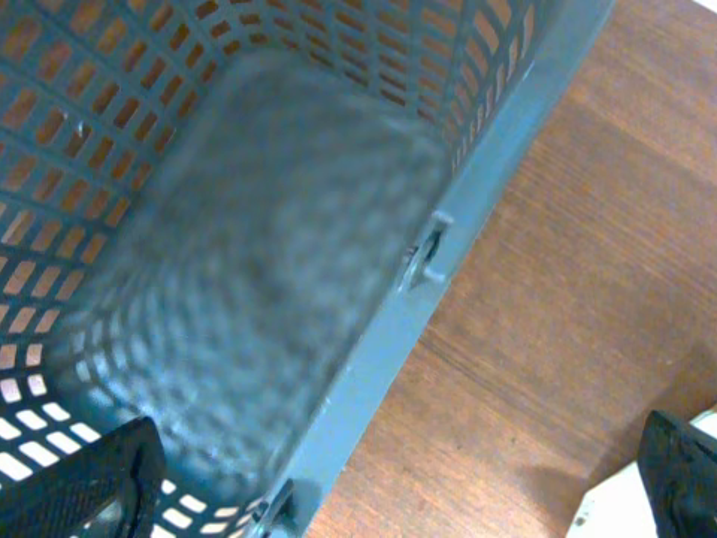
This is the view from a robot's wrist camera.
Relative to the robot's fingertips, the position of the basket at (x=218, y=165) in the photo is higher.
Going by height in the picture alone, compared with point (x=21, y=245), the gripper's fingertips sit lower.
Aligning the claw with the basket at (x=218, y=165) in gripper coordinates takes 16 centimetres left and 3 centimetres down.
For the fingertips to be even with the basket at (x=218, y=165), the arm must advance 35 centimetres.
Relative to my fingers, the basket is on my left.
